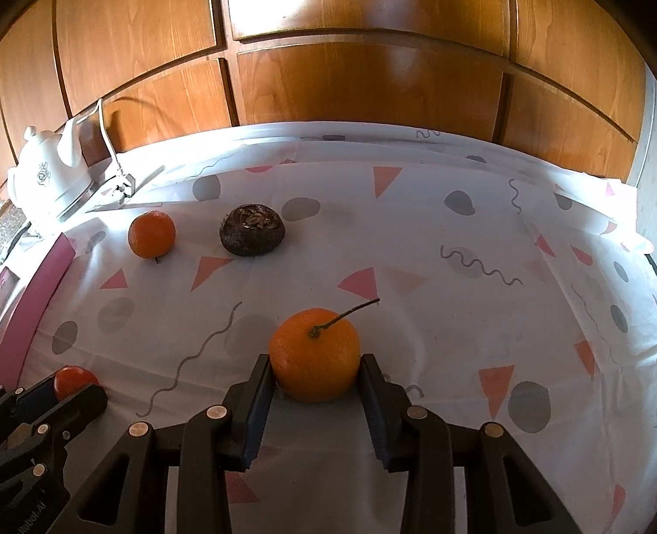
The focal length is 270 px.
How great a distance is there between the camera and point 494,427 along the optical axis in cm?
6.2

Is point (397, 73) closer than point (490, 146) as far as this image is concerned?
Yes

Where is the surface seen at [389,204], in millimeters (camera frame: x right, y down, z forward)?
(50, -51, 212)

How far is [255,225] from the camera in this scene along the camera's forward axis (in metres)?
0.169

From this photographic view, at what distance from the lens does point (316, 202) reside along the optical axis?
21.1 centimetres

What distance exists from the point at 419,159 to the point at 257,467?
31.0 cm

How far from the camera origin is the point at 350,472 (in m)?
0.084

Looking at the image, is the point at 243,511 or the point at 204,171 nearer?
the point at 243,511

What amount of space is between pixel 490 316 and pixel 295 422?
12.3 centimetres

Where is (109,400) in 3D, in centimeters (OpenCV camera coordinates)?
(-11.9, 7.0, 9.5)

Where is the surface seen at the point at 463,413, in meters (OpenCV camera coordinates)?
(0.064, 0.065, 0.099)

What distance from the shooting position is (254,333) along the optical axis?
0.439 ft

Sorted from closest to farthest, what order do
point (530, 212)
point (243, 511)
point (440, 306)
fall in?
point (243, 511), point (440, 306), point (530, 212)

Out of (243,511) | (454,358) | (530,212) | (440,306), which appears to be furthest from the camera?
(530,212)

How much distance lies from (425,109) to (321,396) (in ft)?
1.182

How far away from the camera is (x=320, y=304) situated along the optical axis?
0.480 ft

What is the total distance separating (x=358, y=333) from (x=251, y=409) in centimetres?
7.2

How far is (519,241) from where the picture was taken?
0.186 metres

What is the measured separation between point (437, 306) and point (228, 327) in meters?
0.118

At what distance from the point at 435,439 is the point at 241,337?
0.347ft

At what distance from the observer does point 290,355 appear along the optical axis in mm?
99

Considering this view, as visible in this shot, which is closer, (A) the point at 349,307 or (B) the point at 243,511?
(B) the point at 243,511

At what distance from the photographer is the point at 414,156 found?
0.918 feet
